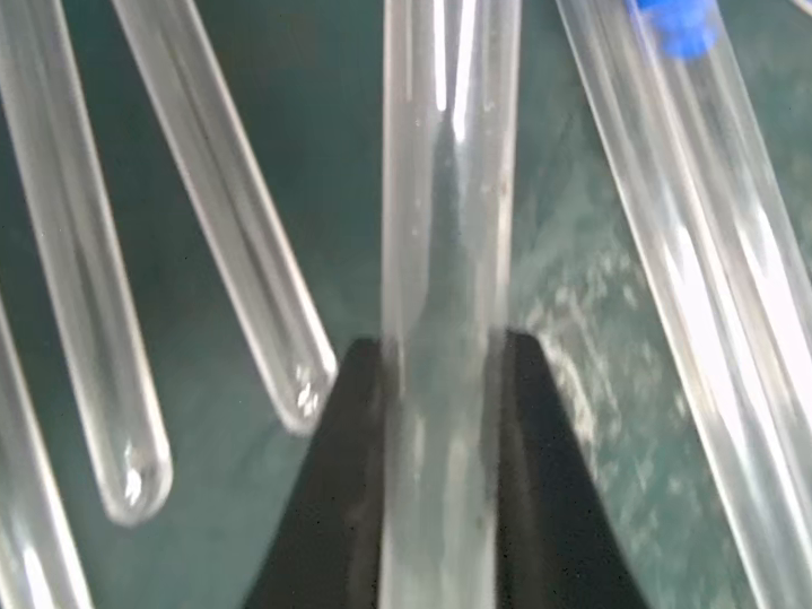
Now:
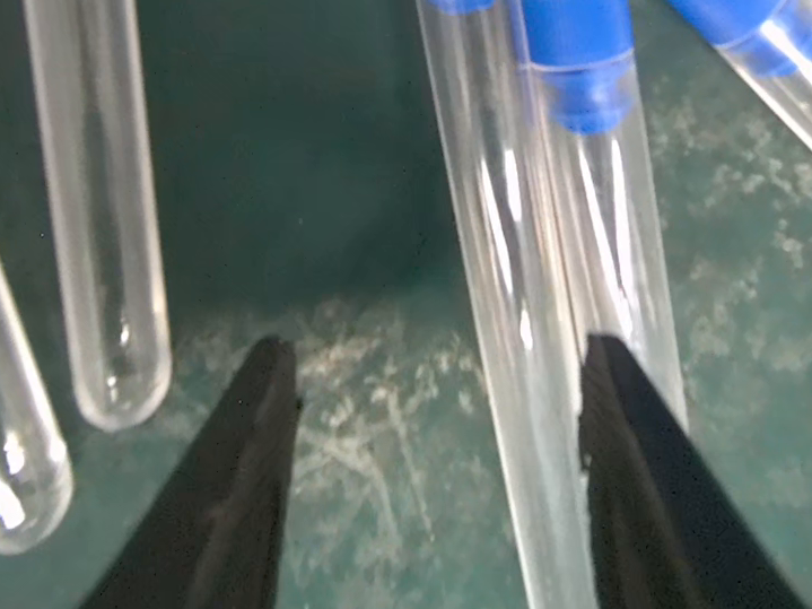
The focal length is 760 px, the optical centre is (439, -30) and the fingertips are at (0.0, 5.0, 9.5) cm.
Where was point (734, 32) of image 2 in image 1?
out of view
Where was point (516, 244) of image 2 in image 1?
[649, 156]
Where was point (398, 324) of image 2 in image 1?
[569, 236]
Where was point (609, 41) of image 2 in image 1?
out of view
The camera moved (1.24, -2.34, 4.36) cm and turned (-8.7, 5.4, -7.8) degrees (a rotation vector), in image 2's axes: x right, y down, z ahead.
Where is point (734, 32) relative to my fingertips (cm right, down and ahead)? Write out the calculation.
Same point in image 1: out of view, so can't triangulate
Depth by eye ≈ 11.0 cm
Right of the camera = (x - centre x) × depth / focal length = (734 - 439) × 11.0 / 760 = 4.3 cm
Down from the camera = (y - centre y) × depth / focal length = (32 - (-30)) × 11.0 / 760 = 0.9 cm
Offset = (right, down, depth) - fingertips = (4.3, 0.9, 11.0) - (0.0, 5.0, 9.5) = (4.3, -4.1, 1.5) cm
Between the fingers? no
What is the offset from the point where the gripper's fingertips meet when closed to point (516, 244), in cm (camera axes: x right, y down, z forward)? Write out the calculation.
Same point in image 1: (649, 156)
Lens distortion: small
With the camera's turn undone = (649, 156) rotated by (8.7, -5.4, 7.8) degrees = (551, 56)
Parallax in y = 56 - 244 = -188 px
Pixels from centre = 56 - (-30) = 86 px
Depth = (focal length × move down - pixels from centre × move ahead) / parallax = (760 × (-2.34) - 86 × 4.36) / (-188) = (-1778.4 - 374.96) / (-188) = -2153.36 / (-188) = 11.5 cm
Right of the camera ≈ 1.2 cm
Down from the camera ≈ 3.9 cm
Offset = (right, down, depth) - fingertips = (1.2, 3.9, 11.5) - (0.0, 5.0, 9.5) = (1.2, -1.1, 2.0) cm
Between the fingers? no
